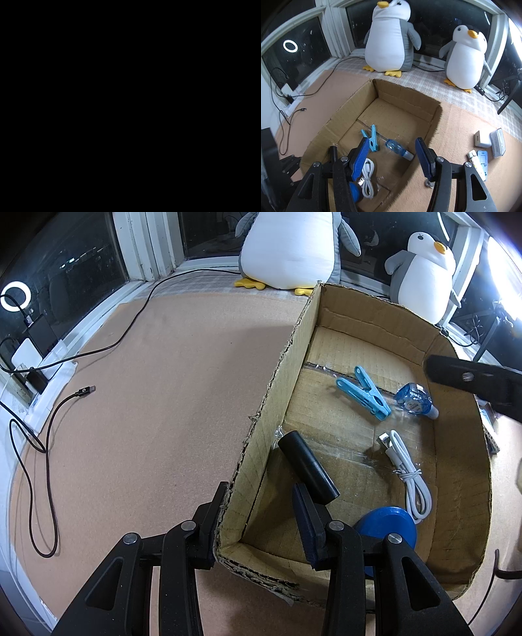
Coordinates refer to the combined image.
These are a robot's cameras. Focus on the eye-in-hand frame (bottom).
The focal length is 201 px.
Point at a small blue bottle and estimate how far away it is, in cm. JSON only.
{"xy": [414, 401], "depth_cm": 14.3}
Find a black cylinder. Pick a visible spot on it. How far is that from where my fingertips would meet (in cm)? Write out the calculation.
Where the fingertips would meet: pixel (261, 486), depth: about 13.1 cm
Black cylinder: pixel (308, 467), depth: about 12.0 cm
Ahead = object depth - fingertip depth = 12.0 - 13.1 = -1.1 cm
Right of the fingertips: about 2.9 cm
Down from the fingertips: about -1.5 cm
Straight-line distance = sqrt(ahead^2 + right^2 + down^2) = sqrt((-1.1)^2 + 2.9^2 + (-1.5)^2) = 3.4 cm
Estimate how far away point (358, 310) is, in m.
0.18
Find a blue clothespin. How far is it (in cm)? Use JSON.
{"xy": [364, 393], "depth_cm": 15.4}
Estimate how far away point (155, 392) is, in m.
0.17
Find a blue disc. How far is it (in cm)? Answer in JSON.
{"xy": [386, 530], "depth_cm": 9.9}
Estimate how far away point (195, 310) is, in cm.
24.2
